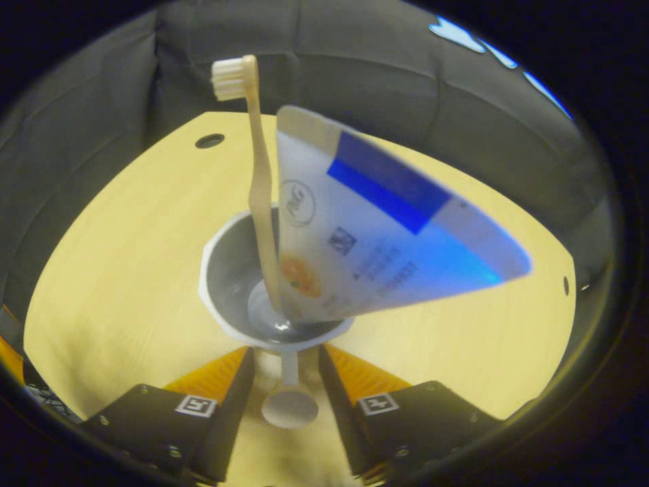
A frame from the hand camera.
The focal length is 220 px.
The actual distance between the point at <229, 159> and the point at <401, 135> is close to 14.3 inches.
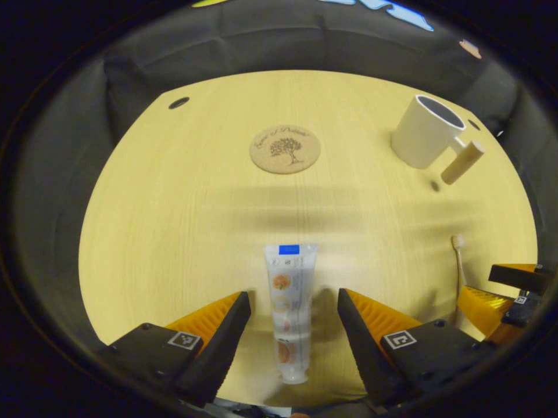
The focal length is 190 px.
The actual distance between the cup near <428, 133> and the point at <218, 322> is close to 12.6 inches.
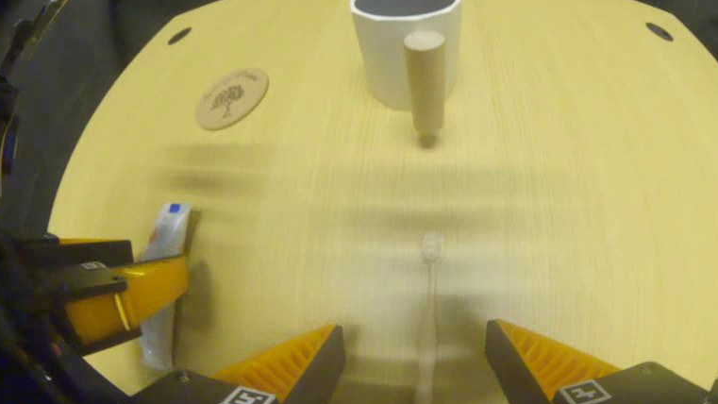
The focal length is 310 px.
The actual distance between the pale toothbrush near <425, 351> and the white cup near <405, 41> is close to 8.2 inches.
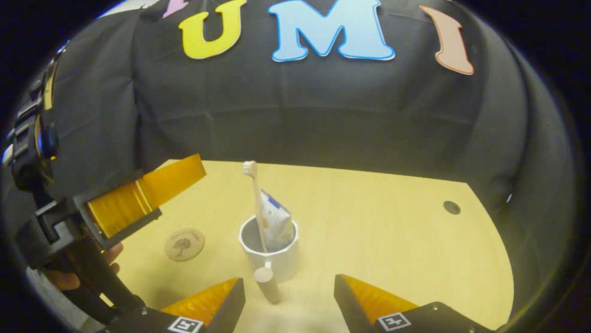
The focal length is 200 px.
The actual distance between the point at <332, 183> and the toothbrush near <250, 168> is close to 12.6 inches.
